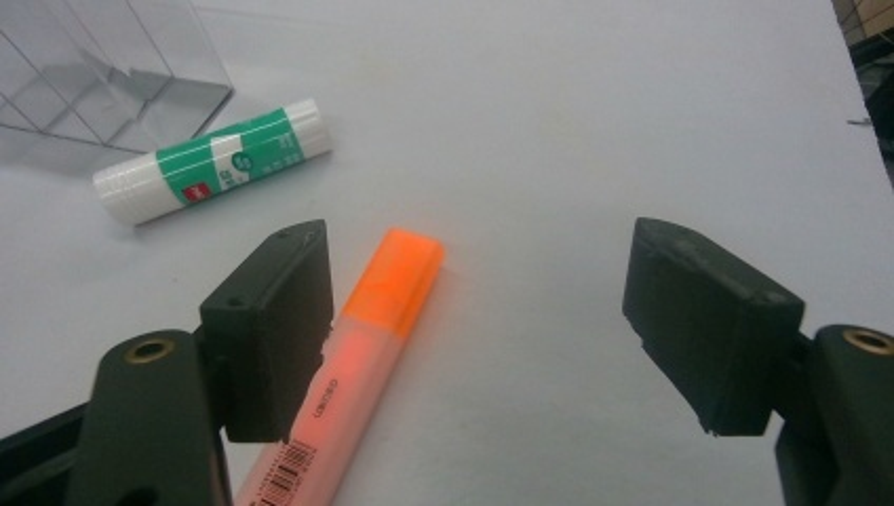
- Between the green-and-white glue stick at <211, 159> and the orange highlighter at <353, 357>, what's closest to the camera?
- the orange highlighter
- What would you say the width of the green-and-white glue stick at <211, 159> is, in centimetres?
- 2.4 cm
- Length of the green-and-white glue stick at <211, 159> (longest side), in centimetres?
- 9.6 cm
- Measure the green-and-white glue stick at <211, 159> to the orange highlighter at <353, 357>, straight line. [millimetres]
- 111 mm
